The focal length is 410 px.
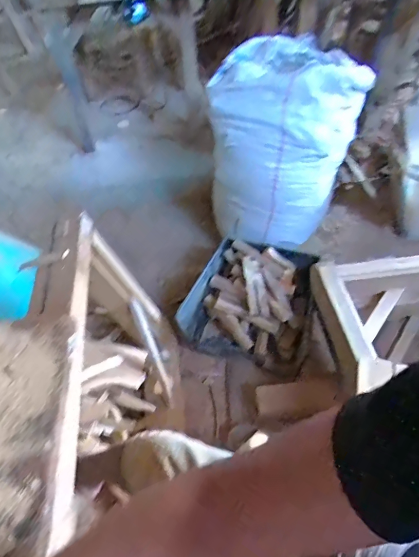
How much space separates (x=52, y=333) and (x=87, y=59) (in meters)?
2.509

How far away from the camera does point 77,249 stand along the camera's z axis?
3.092 ft

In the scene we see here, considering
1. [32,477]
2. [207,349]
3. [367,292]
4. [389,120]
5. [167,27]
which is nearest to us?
[32,477]

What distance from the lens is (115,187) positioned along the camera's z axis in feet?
6.884

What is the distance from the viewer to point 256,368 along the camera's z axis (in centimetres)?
137.9

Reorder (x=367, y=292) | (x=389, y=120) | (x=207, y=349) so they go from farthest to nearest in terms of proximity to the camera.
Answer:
(x=389, y=120) → (x=207, y=349) → (x=367, y=292)

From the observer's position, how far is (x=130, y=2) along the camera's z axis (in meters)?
2.046

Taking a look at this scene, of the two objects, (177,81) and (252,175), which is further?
(177,81)

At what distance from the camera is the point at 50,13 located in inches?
67.96

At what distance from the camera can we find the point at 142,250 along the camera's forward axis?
2.281m

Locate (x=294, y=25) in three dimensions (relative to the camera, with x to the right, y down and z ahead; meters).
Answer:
(0.521, -1.557, 2.483)

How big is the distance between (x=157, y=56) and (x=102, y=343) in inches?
67.98

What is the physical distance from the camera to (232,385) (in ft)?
4.580

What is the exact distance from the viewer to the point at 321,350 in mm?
1306

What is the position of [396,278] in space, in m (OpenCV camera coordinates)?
(0.558, 0.000, 1.216)

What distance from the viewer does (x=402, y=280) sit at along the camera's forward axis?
48.02 inches

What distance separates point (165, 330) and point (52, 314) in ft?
1.738

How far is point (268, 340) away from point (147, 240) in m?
1.104

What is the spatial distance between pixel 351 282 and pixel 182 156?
1.007 m

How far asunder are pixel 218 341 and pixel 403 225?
87.3cm

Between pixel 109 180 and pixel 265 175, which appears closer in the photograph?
pixel 265 175

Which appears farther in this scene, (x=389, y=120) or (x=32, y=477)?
(x=389, y=120)

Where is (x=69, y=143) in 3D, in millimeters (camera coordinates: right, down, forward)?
(-700, -672, 2019)
